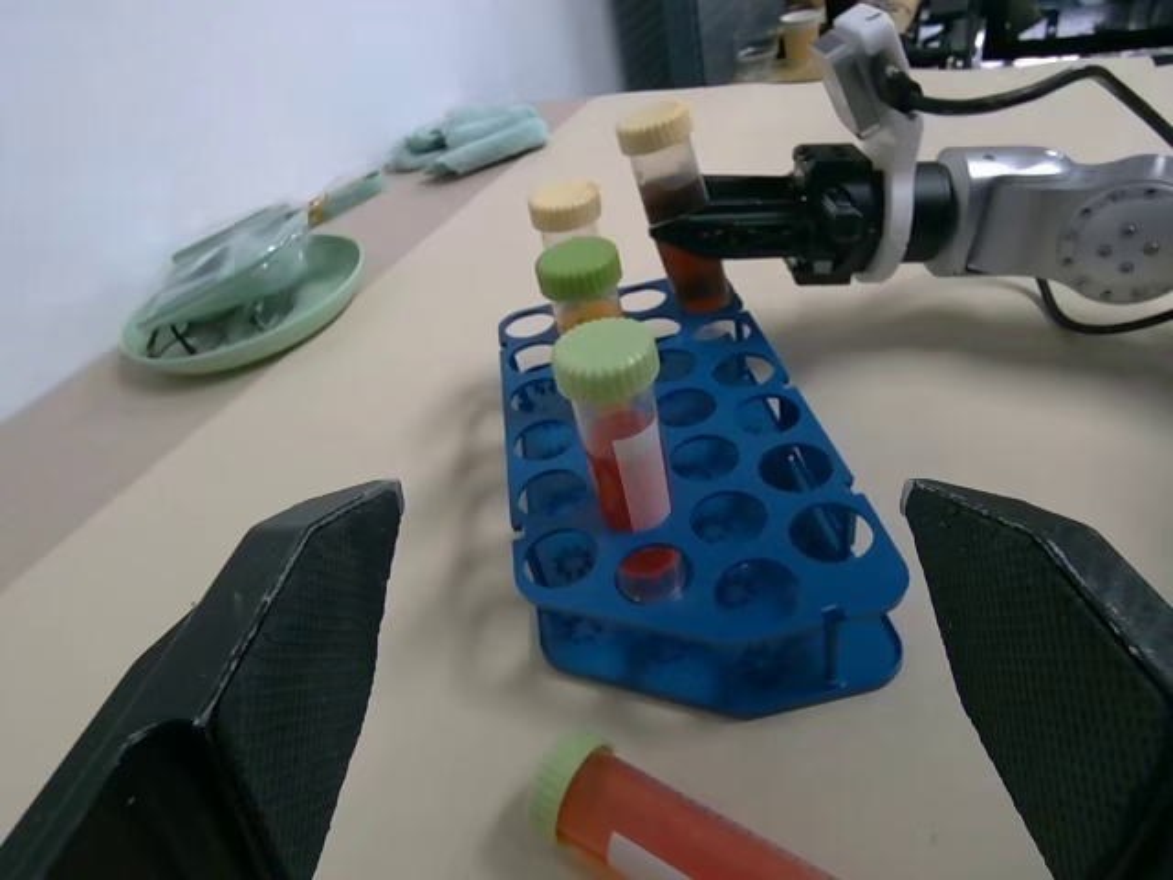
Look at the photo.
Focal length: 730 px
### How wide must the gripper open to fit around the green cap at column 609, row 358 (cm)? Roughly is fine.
Approximately 3 centimeters.

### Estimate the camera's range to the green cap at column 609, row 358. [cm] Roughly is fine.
Approximately 22 centimeters.

